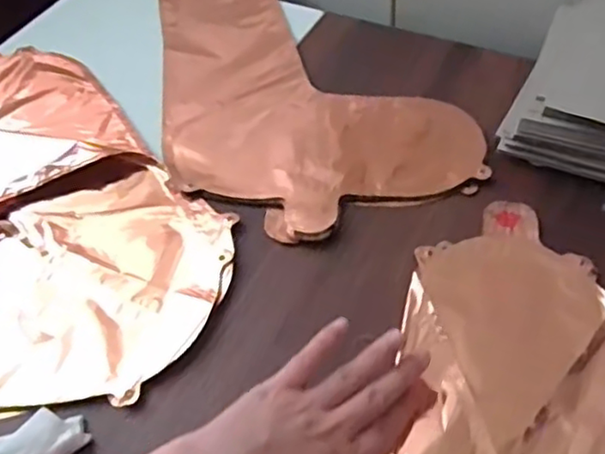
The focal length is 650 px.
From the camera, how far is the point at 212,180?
530mm

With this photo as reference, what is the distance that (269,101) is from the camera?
593 mm

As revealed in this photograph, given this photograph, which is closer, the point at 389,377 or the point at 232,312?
the point at 389,377

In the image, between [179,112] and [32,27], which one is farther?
[32,27]

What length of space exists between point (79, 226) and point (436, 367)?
28.8cm

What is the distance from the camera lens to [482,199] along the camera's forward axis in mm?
495

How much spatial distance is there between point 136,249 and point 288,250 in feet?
0.374

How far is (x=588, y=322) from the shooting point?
0.414 meters

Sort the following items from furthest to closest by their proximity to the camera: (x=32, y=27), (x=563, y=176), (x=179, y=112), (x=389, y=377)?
(x=32, y=27)
(x=179, y=112)
(x=563, y=176)
(x=389, y=377)

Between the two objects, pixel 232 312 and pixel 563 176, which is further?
pixel 563 176

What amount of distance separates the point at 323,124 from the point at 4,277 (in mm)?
278

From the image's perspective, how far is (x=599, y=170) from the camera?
0.485 metres

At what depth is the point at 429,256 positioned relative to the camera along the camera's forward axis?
1.529ft

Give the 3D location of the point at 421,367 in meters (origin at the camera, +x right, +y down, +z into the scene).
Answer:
(0.071, 0.084, 0.388)

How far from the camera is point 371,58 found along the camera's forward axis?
2.045 feet

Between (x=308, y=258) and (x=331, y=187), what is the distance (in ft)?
0.222

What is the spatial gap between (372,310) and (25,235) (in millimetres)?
271

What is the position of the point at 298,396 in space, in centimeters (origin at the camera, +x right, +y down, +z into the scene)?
(-0.2, 9.6, 37.1)

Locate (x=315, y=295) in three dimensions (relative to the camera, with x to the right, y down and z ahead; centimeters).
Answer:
(0.9, 4.8, 45.5)

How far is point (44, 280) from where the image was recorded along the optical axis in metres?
0.476

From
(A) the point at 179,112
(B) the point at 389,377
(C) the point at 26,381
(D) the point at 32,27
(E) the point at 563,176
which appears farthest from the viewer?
(D) the point at 32,27

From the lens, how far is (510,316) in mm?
430

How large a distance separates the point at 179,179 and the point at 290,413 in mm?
241
